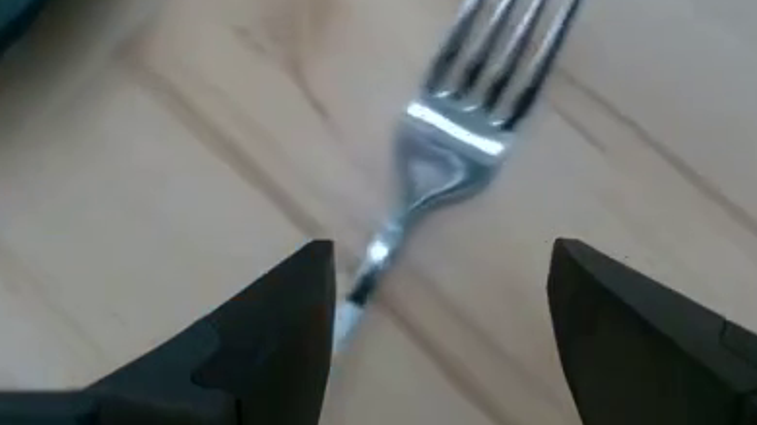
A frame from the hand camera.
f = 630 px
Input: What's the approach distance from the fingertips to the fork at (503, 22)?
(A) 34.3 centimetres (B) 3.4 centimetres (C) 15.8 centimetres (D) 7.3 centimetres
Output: D
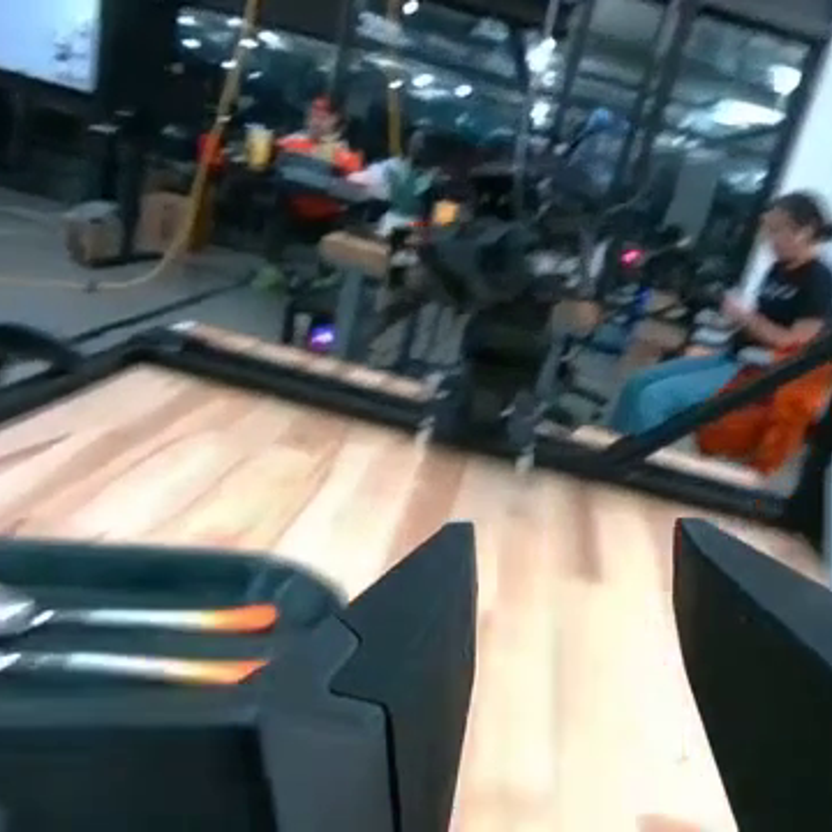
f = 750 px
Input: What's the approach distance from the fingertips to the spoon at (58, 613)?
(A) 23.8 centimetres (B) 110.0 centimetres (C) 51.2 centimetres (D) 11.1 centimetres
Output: A
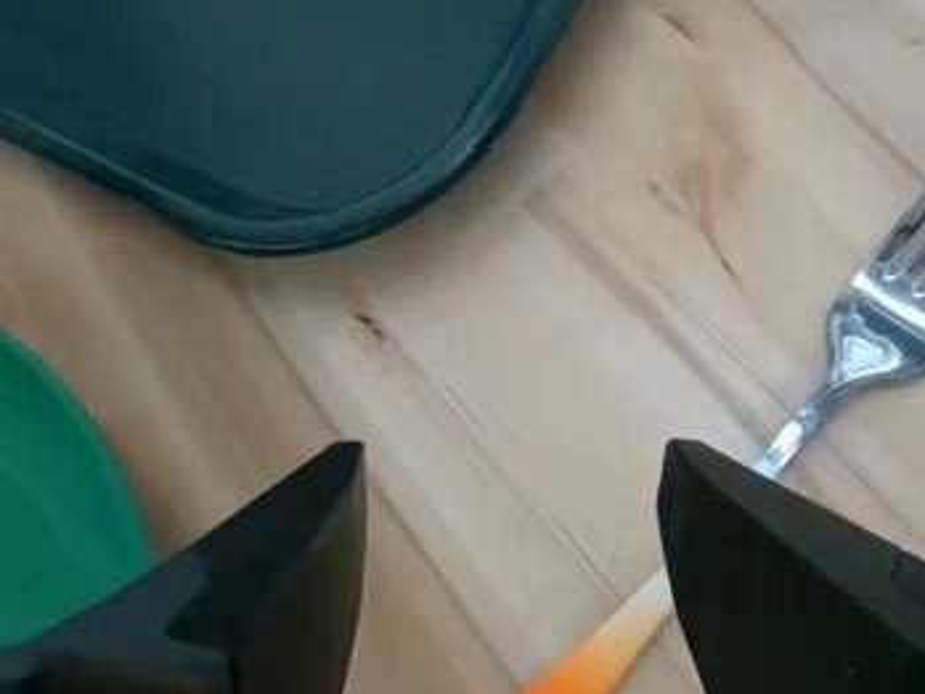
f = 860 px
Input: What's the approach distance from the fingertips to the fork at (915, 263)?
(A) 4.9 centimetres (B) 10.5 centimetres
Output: B
